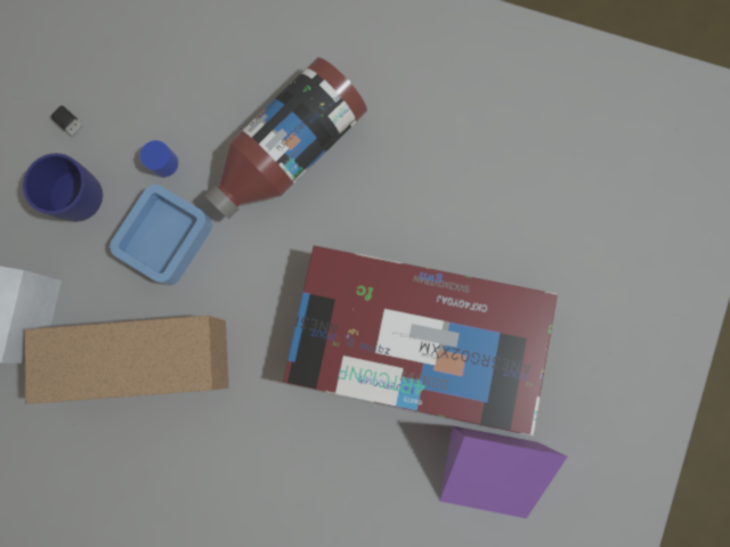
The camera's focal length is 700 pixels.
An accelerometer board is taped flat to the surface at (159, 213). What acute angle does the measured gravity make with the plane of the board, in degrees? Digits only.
90
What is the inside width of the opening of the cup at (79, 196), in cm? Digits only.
5.0
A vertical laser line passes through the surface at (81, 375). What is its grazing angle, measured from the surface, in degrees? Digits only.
90
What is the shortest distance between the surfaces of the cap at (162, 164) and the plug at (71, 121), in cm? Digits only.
7.4
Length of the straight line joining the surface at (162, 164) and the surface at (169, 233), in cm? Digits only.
6.3
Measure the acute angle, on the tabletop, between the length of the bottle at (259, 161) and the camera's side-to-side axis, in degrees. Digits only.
45
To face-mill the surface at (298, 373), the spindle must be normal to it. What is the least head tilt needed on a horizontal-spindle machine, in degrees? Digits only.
90
